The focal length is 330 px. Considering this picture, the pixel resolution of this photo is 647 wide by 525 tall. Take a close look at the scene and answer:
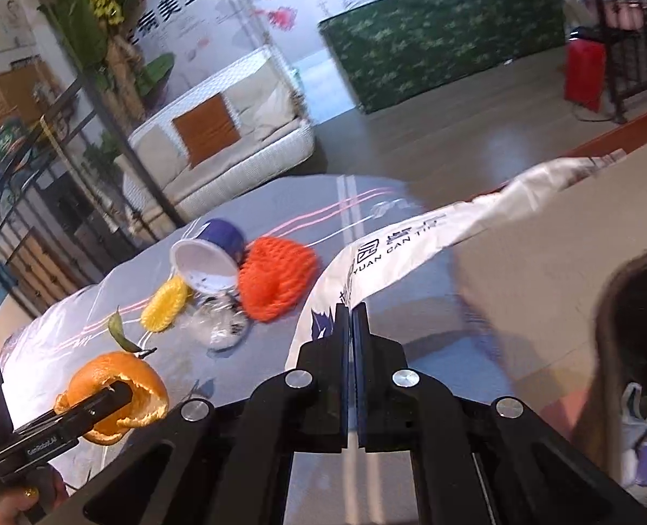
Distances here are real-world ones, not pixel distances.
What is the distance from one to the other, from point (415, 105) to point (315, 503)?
220.8 centimetres

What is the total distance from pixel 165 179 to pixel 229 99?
0.624 meters

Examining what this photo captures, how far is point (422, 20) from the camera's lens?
1728 mm

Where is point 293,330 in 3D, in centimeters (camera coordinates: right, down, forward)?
(-2.7, 6.0, 29.0)

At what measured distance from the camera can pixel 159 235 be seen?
5.164ft

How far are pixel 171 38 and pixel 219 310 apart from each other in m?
2.766

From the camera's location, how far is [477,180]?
1.124m

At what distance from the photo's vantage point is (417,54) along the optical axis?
1.876m

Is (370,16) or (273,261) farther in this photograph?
(370,16)

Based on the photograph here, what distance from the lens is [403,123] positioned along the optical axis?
180.2cm

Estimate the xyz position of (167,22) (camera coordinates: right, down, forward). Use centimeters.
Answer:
(-132.9, -188.3, 195.9)

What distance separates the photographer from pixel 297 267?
12.48 inches

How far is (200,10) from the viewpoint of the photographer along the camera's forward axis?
1.936 m

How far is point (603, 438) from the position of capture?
143 mm

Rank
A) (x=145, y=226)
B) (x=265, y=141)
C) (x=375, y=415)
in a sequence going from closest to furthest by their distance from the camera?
(x=375, y=415), (x=145, y=226), (x=265, y=141)

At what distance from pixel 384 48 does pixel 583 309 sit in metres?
1.995

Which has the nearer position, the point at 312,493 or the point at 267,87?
the point at 312,493
